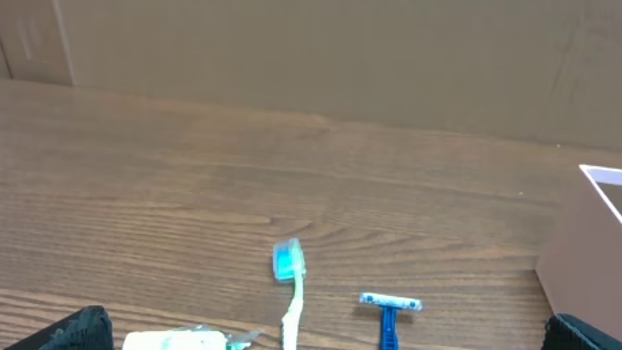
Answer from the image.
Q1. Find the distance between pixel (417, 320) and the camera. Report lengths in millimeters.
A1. 312 millimeters.

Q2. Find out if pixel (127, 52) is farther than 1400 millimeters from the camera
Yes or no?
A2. No.

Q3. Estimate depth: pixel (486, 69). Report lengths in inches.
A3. 21.8 inches.

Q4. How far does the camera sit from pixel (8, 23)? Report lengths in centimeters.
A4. 62.1 centimeters.

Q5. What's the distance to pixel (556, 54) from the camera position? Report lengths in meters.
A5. 0.530 meters.

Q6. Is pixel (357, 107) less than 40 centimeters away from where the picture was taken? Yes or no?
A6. No.

